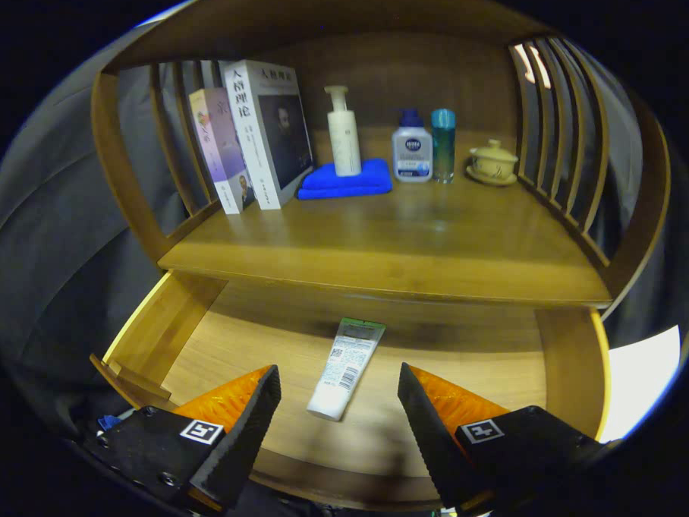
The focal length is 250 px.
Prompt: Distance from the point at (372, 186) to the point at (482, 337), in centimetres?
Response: 27 cm.

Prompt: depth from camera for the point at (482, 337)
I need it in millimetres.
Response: 255 mm.

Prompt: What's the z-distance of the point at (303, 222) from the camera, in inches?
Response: 12 in.

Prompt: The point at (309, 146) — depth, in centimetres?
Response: 41 cm.

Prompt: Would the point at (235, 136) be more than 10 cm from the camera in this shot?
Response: Yes.

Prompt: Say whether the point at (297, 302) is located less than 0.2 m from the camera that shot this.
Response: No.

